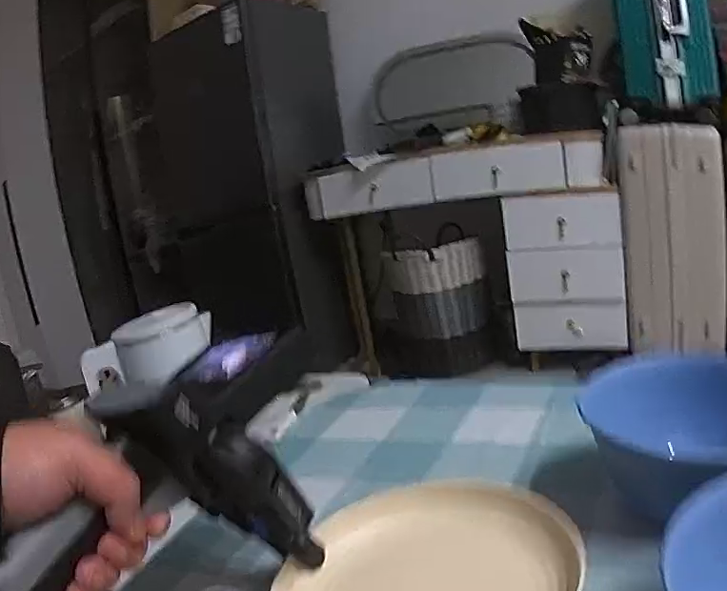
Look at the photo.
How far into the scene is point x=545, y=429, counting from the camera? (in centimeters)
Its depth is about 50.8 cm.

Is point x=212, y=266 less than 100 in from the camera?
yes

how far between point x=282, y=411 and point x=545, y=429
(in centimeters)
Close to 51.9 cm.

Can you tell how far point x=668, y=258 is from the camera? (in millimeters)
1473 mm.

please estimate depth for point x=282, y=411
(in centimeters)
Depth: 92.8 cm.

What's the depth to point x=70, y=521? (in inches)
It's roughly 8.8 in from the lens.

